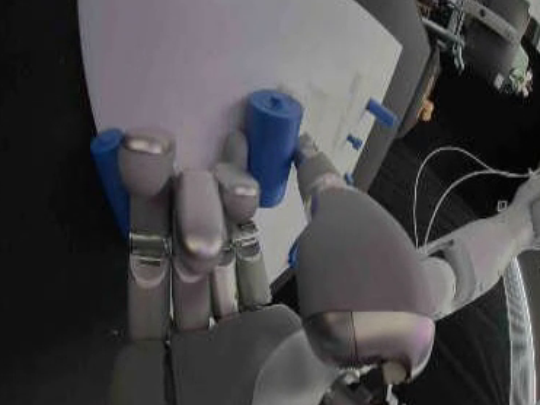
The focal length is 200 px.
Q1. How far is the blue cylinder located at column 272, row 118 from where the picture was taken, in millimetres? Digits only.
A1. 104

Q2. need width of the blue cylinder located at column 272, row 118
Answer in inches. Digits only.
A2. 1.1

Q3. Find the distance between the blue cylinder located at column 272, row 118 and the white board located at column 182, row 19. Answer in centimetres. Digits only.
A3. 6.1

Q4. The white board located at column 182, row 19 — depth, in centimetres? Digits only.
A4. 6.4

